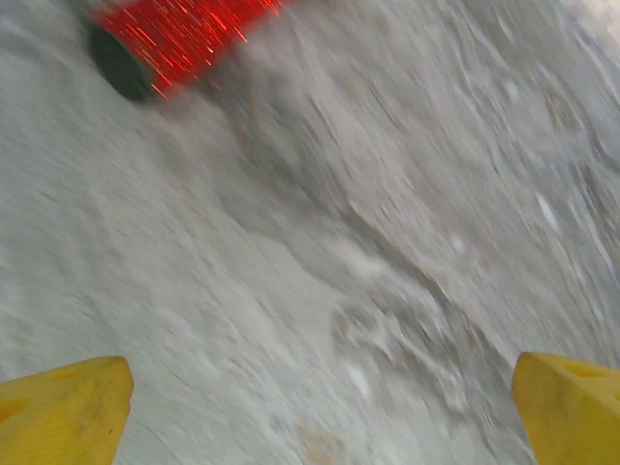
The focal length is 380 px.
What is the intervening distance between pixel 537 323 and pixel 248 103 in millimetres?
250

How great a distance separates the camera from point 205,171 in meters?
0.188

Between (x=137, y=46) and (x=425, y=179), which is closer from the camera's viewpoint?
(x=137, y=46)

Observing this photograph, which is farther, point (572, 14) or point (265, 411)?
point (572, 14)

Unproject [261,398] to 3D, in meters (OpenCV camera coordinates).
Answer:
(-0.025, 0.076, 0.175)

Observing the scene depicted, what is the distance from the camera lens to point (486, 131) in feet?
0.989

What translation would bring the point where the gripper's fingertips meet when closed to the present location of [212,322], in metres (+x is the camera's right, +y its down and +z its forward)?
(-0.048, 0.006, 0.080)

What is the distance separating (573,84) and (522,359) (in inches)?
16.22

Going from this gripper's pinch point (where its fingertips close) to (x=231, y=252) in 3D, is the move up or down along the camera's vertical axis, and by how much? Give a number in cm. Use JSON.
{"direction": "up", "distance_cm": 2.6}

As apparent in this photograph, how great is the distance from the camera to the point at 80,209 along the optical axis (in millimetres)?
160

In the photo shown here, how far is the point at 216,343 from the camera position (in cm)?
17.2

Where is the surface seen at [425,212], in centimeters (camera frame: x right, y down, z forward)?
(7.3, -1.3, 25.0)

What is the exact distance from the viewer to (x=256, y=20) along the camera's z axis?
0.201m

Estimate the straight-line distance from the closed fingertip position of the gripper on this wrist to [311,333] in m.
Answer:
0.102

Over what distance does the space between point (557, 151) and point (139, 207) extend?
0.351 meters

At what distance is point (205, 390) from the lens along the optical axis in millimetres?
165

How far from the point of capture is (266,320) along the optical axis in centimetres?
18.5

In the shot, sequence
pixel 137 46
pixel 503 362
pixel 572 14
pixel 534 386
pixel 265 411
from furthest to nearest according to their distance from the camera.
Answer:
pixel 572 14 → pixel 503 362 → pixel 265 411 → pixel 137 46 → pixel 534 386

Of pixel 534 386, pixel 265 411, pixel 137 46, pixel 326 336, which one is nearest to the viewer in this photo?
pixel 534 386

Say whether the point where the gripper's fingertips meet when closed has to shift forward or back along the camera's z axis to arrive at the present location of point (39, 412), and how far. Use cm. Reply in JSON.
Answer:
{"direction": "back", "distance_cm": 2.8}

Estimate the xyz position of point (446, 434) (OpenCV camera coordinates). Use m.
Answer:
(0.075, 0.115, 0.216)

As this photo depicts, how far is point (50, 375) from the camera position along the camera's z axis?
0.079m

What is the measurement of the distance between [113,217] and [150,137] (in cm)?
4.3

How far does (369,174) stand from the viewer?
236 millimetres

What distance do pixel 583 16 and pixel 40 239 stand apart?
0.567m

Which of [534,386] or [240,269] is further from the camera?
[240,269]

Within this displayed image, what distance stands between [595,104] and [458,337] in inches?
13.09
